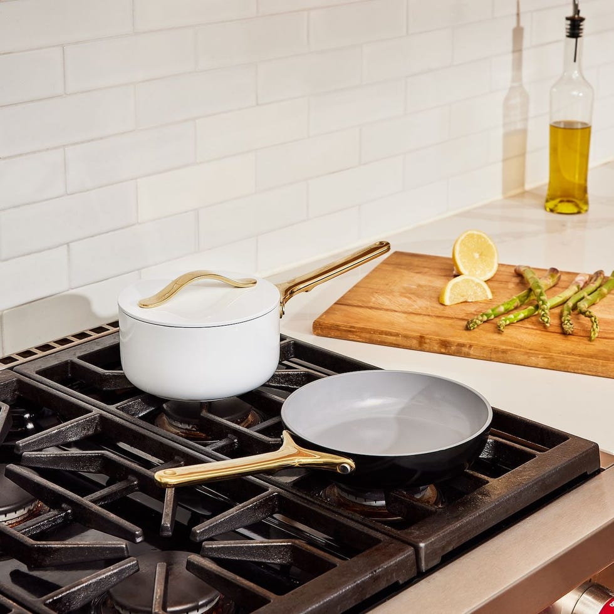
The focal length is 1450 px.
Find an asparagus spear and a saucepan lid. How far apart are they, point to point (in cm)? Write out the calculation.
Asparagus spear: at (514, 301), depth ~ 183.7 cm
Saucepan lid: at (200, 300), depth ~ 151.7 cm
Gap across the image ~ 37.5 cm
Depth gap = 183.7 - 151.7 = 32.0 cm
Total distance = sqrt(gap across the image**2 + depth gap**2) = sqrt(37.5**2 + 32.0**2) = 49.3 cm
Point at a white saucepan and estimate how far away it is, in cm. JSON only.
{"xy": [212, 329], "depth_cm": 145.1}
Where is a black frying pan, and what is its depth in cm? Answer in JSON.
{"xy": [368, 433], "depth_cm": 145.2}
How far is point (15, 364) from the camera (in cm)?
159.1
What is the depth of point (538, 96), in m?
2.420
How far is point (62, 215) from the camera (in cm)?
171.3
